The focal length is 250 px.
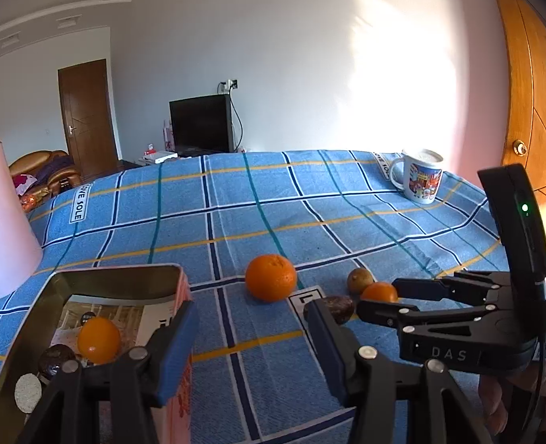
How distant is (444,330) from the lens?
3.84 inches

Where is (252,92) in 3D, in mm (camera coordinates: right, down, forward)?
(-121, -885, 1483)

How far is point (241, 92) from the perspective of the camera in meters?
1.545

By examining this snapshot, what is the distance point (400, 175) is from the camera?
18.75 inches

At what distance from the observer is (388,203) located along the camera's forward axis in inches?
16.06

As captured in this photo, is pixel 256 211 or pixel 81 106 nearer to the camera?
pixel 256 211

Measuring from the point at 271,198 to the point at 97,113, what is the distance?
4.325 m

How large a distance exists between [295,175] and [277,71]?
1220 mm

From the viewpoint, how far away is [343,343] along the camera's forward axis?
76 millimetres

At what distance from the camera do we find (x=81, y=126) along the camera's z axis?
2854 millimetres

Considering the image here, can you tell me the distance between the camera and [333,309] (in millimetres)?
176

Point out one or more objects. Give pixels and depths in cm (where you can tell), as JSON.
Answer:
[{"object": "dark brown fruit", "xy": [57, 360]}, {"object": "small orange fruit", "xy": [99, 340], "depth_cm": 13.0}, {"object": "pink tin box", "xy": [176, 302]}, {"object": "printed mug", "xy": [420, 175], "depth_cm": 40.2}]

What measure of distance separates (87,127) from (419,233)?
4490mm

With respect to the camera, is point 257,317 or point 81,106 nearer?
point 257,317

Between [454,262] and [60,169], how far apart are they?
11.921 ft

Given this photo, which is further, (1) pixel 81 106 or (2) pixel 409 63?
(1) pixel 81 106

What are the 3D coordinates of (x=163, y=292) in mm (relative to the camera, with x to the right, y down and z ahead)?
(-101, 64, 201)

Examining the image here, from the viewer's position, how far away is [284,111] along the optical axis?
1401 millimetres
